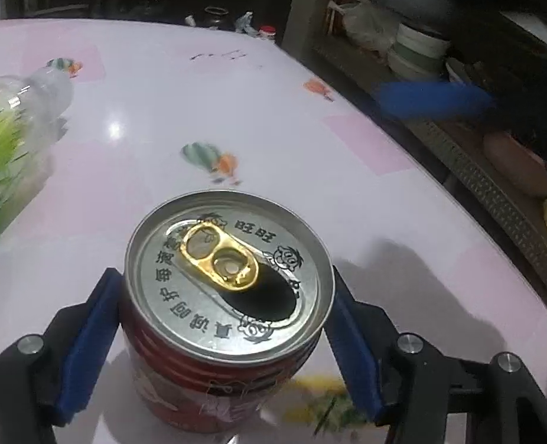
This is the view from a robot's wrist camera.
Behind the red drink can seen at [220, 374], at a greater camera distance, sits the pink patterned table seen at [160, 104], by 22.6 cm.
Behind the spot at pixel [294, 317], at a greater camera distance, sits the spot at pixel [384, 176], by 23.2 cm.
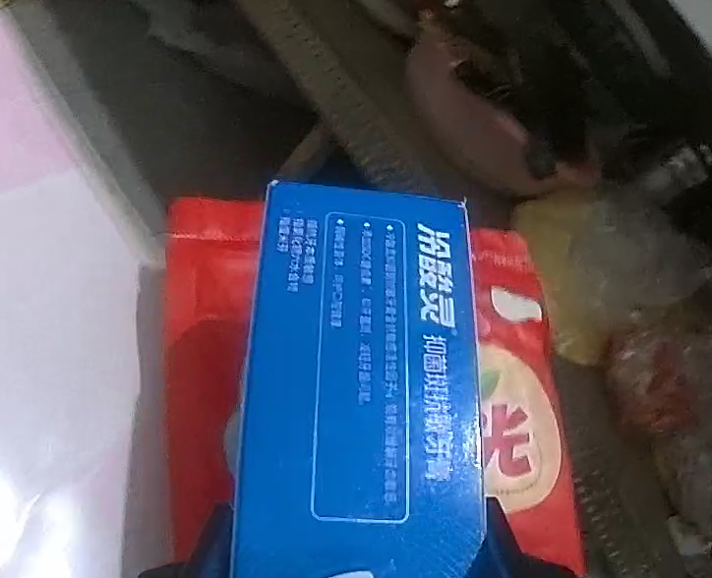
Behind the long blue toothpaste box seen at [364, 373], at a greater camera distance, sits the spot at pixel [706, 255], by 41.6 cm.
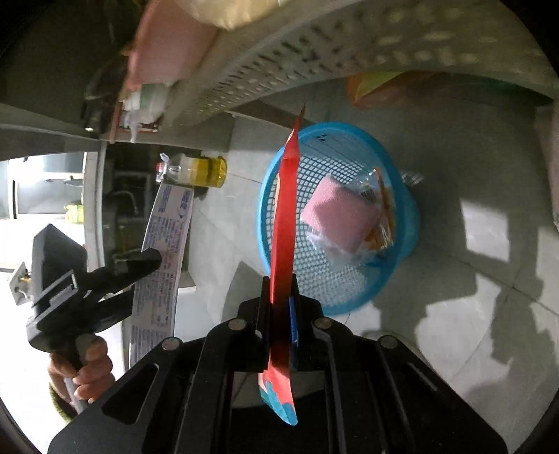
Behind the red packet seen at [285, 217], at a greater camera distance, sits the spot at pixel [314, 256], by 25.6 cm.
